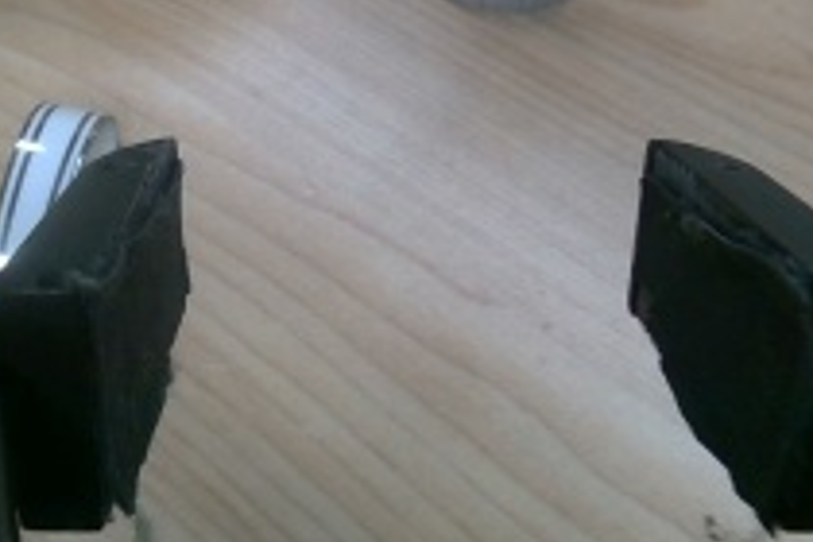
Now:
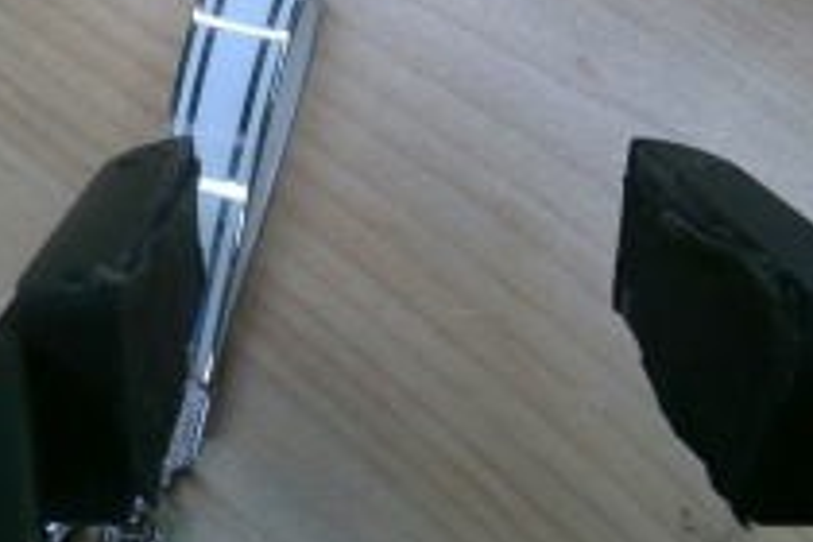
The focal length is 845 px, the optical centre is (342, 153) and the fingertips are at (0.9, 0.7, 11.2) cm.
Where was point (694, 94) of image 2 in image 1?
[386, 202]
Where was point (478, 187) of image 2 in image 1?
[234, 275]
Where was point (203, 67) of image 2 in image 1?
[19, 184]
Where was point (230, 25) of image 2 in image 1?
[41, 149]
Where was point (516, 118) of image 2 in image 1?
[260, 222]
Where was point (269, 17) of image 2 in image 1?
[68, 145]
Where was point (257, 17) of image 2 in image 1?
[61, 145]
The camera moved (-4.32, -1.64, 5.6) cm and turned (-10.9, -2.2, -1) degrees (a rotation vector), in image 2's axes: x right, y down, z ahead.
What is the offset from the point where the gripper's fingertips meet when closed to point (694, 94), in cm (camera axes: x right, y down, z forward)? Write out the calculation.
Match in image 1: (386, 202)
Lens distortion: small
Without the rotation = (386, 202) rotated by (10.9, 2.2, 1) degrees = (420, 41)
Shift in x = 420 - 694 = -274 px
Pixels from centre = 420 - 342 = 78 px
Depth = (focal length · move right - pixels from centre · move ahead) / shift = (845 · (-4.32) - 78 · 5.6) / (-274) = (-3650.4 - 436.8) / (-274) = -4087.2 / (-274) = 14.9 cm
Right of the camera = (x - centre x) · depth / focal length = (694 - 342) · 14.9 / 845 = 6.2 cm
Down from the camera = (y - centre y) · depth / focal length = (94 - 153) · 14.9 / 845 = -1.0 cm
Offset = (right, down, depth) - fingertips = (6.2, -1.0, 14.9) - (0.9, 0.7, 11.2) = (5.3, -1.7, 3.7) cm
Between the fingers? no
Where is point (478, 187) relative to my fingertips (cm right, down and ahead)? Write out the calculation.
Match in image 1: (234, 275)
Lens distortion: small
Without the rotation = (234, 275) rotated by (10.9, 2.2, 1) degrees = (267, 112)
Shift in x = 267 - 478 = -211 px
Pixels from centre = 267 - 342 = -75 px
Depth = (focal length · move right - pixels from centre · move ahead) / shift = (845 · (-4.32) - (-75) · 5.6) / (-211) = (-3650.4 - (-420)) / (-211) = -3230.4 / (-211) = 15.3 cm
Right of the camera = (x - centre x) · depth / focal length = (478 - 342) · 15.3 / 845 = 2.5 cm
Down from the camera = (y - centre y) · depth / focal length = (187 - 153) · 15.3 / 845 = 0.6 cm
Offset = (right, down, depth) - fingertips = (2.5, 0.6, 15.3) - (0.9, 0.7, 11.2) = (1.6, -0.1, 4.1) cm
Between the fingers? no
